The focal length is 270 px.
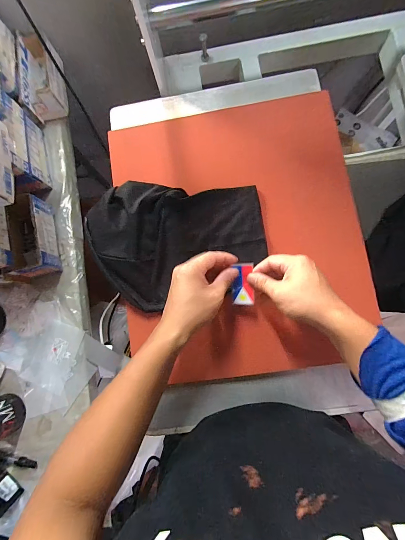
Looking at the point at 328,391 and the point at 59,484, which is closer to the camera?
the point at 59,484

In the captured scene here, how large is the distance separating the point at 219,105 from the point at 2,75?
1.494ft

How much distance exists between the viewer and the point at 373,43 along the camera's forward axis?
665 mm

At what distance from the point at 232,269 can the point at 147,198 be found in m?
0.182

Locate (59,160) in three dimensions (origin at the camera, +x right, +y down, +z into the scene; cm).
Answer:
(-35.4, -27.1, 66.8)

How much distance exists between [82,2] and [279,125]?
1.911 ft

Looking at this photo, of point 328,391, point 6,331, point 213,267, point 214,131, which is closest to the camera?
point 213,267

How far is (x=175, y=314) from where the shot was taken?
34.9 cm

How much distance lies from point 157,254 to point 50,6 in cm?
65.7

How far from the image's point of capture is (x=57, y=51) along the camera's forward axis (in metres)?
0.665

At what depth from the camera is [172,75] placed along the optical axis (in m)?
0.651

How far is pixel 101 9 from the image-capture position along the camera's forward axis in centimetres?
66.7

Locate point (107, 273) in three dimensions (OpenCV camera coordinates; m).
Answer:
(-0.155, 0.005, 0.441)

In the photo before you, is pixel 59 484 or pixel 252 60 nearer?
pixel 59 484

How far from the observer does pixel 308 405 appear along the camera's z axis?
43.5 cm

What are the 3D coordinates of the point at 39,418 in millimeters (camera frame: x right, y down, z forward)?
(-359, 327, 594)

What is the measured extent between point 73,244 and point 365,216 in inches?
25.40

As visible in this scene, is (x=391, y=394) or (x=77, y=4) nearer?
(x=391, y=394)

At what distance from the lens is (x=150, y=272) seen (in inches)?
17.85

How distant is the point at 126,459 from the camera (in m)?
0.313

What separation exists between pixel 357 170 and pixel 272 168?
18.3cm

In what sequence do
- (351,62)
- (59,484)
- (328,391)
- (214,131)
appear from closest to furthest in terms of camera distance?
(59,484), (328,391), (214,131), (351,62)

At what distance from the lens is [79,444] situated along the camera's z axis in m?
0.290
